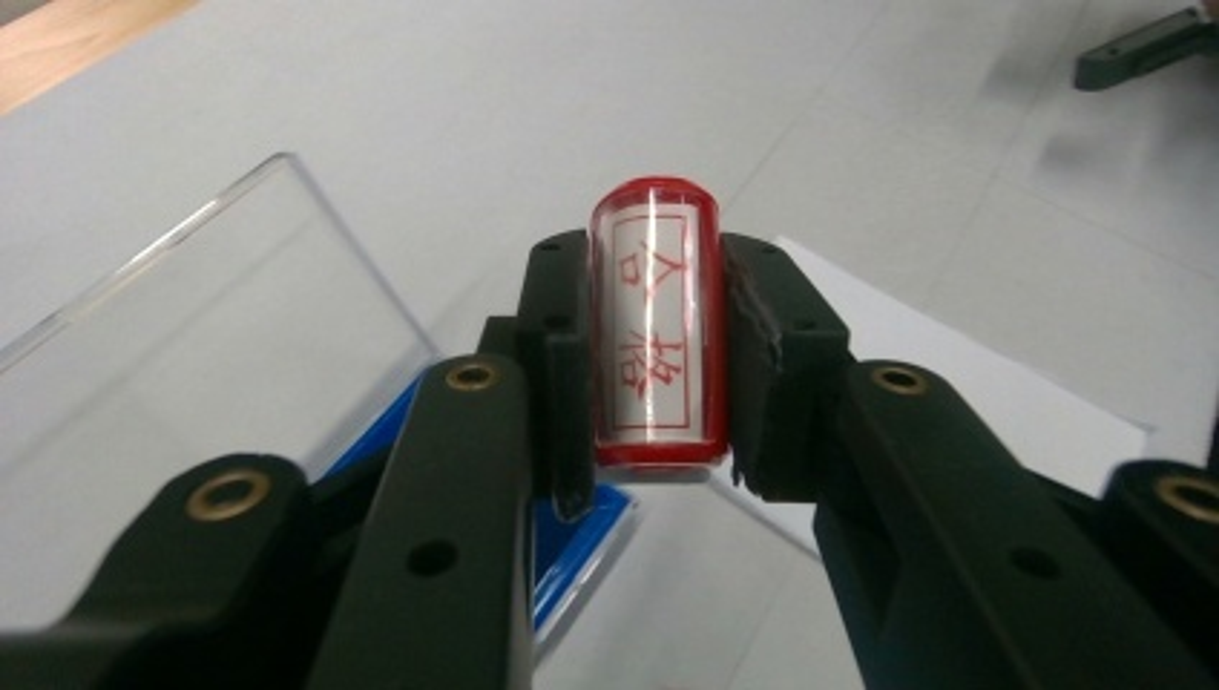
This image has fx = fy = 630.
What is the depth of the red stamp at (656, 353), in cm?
10.4
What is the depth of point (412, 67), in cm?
31.2
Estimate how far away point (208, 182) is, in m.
0.274
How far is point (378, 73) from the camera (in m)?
0.309
